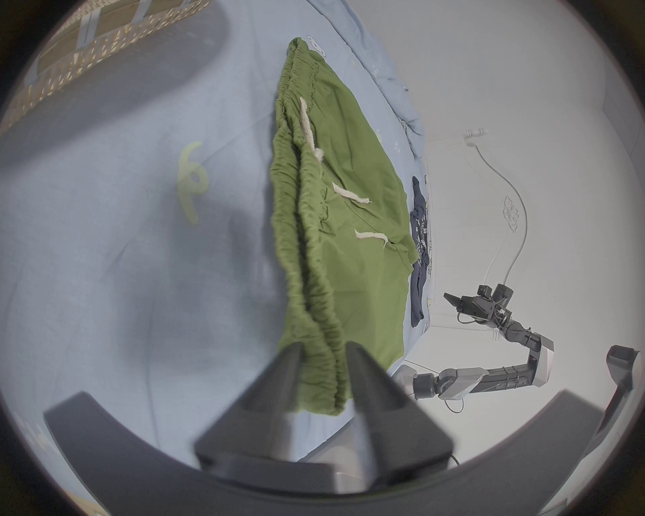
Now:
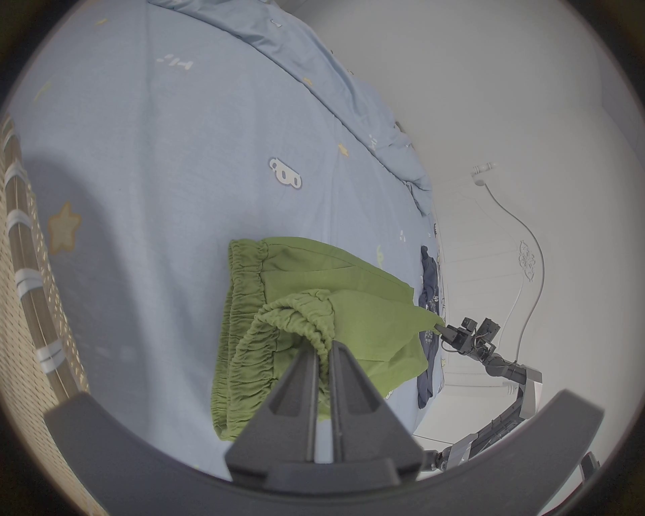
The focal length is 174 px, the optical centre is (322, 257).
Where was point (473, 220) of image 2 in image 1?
[461, 175]
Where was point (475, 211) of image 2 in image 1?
[464, 167]
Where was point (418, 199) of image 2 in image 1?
[411, 139]
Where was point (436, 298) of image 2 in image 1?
[425, 230]
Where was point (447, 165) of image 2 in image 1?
[441, 127]
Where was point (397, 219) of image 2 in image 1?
[392, 133]
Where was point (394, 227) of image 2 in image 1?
[389, 135]
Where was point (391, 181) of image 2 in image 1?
[388, 108]
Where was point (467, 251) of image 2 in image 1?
[454, 201]
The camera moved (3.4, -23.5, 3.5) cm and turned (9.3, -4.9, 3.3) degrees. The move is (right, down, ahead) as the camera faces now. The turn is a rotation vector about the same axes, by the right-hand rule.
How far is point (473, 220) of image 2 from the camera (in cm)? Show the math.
Same point in image 1: (461, 175)
Lens distortion: too large to triangulate
Depth by eye ≈ 87.5 cm
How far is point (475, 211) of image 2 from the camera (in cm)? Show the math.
Same point in image 1: (464, 167)
Lens distortion: too large to triangulate
Depth by eye ≈ 87.2 cm
